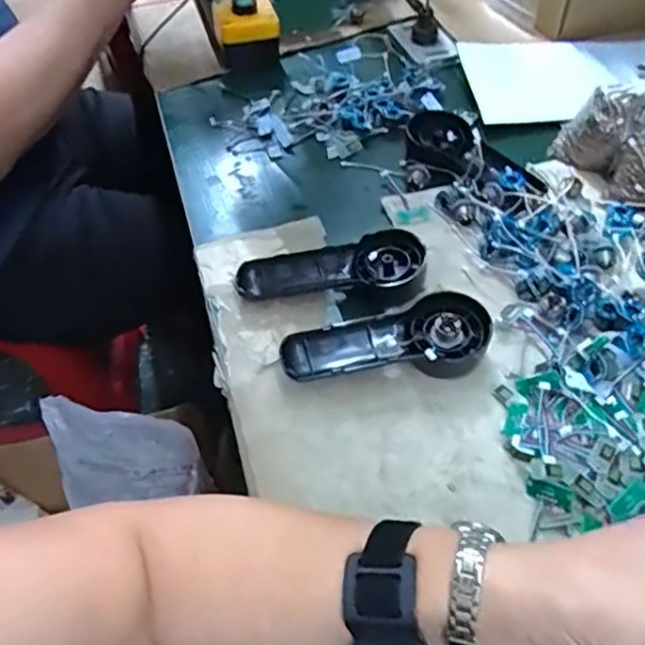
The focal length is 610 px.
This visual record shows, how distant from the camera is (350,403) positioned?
43.2 cm

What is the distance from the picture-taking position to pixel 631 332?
43.2 cm

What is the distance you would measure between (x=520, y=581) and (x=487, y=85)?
60.3 cm

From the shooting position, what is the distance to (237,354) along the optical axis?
460mm

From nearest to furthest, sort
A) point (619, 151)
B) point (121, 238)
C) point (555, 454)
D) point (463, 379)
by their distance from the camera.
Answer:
1. point (555, 454)
2. point (463, 379)
3. point (619, 151)
4. point (121, 238)

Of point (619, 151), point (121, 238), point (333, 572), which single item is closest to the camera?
point (333, 572)

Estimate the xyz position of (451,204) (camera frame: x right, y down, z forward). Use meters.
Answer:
(0.116, -0.106, 0.544)

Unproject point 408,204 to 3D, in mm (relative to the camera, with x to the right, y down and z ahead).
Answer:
(81, -111, 568)

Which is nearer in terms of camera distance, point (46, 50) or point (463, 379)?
point (463, 379)

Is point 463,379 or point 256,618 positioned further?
point 463,379

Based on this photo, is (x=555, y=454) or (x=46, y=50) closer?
(x=555, y=454)

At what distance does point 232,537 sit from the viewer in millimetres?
325

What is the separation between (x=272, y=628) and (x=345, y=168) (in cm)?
43.5

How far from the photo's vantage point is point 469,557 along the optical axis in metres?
0.272

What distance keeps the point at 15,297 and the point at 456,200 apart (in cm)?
58.9

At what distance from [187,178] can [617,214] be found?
402 millimetres

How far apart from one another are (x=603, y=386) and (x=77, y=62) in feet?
1.844

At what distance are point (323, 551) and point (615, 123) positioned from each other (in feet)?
1.489

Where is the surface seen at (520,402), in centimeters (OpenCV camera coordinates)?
(13.8, 5.6, 42.3)

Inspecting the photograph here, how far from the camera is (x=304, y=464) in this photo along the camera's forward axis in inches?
16.01

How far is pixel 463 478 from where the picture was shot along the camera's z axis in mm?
400

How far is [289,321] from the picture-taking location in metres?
0.488

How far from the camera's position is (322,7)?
777mm
